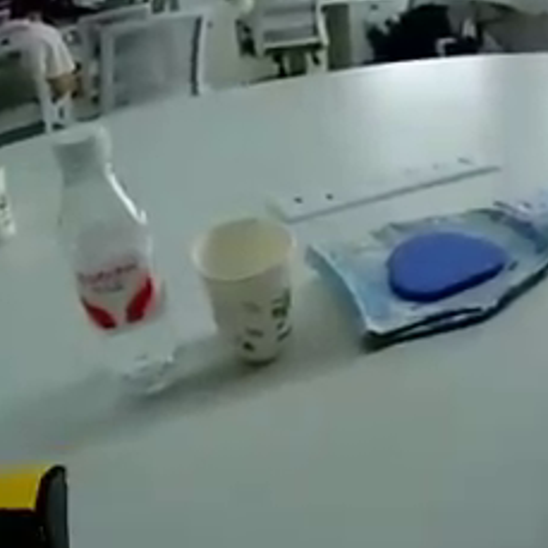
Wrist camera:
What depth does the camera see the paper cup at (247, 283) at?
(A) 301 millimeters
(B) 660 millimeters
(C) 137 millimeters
A

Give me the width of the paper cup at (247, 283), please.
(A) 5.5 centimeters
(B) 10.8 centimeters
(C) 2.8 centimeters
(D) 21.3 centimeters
A

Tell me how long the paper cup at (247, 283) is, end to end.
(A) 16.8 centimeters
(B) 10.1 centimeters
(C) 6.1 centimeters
B

